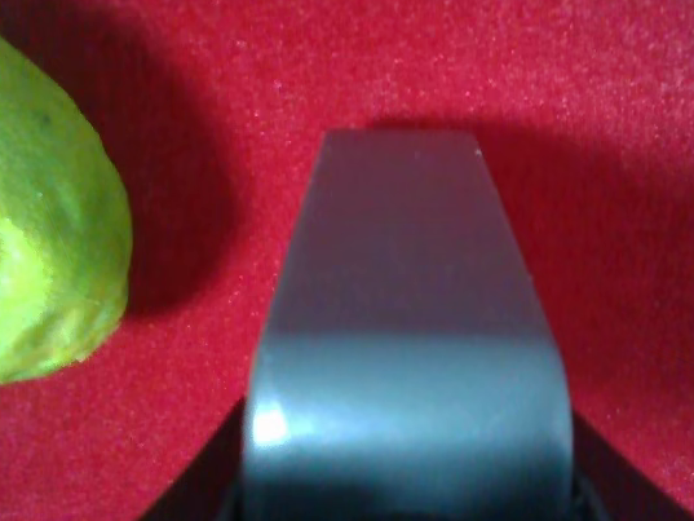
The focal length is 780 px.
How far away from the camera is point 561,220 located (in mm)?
194

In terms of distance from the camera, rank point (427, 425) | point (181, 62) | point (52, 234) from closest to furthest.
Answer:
point (427, 425)
point (52, 234)
point (181, 62)

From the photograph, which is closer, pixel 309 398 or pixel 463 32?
pixel 309 398

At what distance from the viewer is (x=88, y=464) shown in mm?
207

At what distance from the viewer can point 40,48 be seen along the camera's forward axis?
175mm

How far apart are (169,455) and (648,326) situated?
0.128m

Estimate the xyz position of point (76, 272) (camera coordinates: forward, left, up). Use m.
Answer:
(0.145, 0.049, -0.002)

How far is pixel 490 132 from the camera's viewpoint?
0.186 metres

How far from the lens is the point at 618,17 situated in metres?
0.179

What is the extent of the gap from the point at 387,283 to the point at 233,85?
0.327ft

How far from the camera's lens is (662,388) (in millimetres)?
210

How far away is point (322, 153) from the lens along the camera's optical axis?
0.145 metres

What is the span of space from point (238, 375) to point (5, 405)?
57 millimetres

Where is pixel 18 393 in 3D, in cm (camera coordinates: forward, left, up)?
(20.0, 8.1, -3.3)

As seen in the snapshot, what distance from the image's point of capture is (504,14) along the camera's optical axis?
0.583ft

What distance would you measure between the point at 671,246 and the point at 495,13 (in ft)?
0.243

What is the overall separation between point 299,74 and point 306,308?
0.103 meters

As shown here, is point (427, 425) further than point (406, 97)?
No

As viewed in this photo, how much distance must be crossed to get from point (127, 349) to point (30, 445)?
36 millimetres

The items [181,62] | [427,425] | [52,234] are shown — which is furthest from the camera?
[181,62]

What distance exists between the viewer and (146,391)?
0.202 m

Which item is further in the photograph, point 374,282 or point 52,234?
point 52,234

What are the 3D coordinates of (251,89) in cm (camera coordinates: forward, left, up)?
(18.0, 2.2, 3.9)
